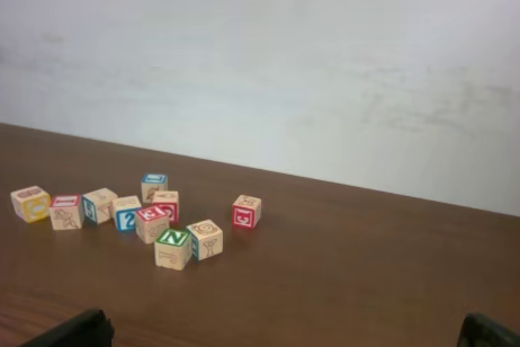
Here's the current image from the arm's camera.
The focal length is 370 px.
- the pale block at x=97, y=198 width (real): 3.7 cm
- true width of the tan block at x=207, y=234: 3.4 cm
